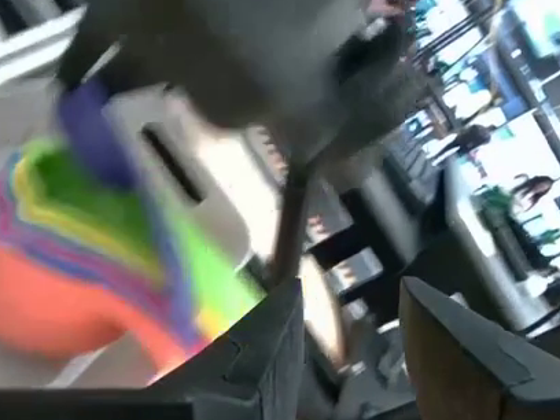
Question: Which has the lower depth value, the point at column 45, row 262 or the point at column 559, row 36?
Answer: the point at column 45, row 262

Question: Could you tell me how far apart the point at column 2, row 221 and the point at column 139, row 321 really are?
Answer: approximately 3 in

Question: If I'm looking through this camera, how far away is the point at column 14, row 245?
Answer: approximately 7 in

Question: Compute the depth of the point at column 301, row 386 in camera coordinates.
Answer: approximately 14 in

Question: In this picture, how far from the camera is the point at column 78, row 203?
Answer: approximately 7 in

